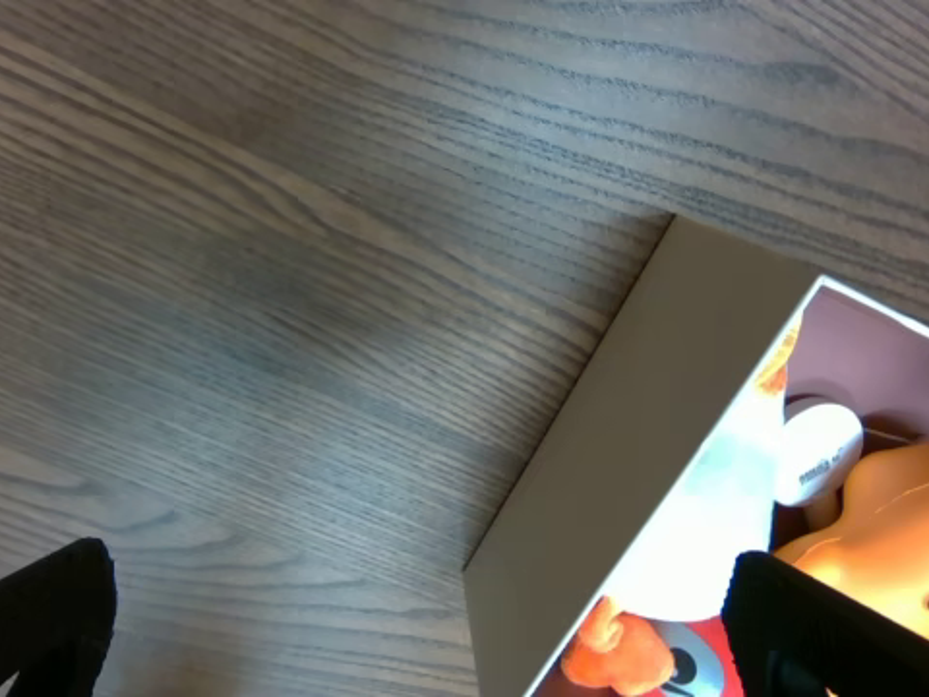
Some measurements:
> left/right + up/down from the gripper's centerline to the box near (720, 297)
right: 9.3 cm, up: 0.1 cm
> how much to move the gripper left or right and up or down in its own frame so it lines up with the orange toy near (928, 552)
right: 18.8 cm, down: 9.7 cm
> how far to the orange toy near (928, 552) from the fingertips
approx. 23.5 cm
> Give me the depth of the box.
approx. 19.5 cm
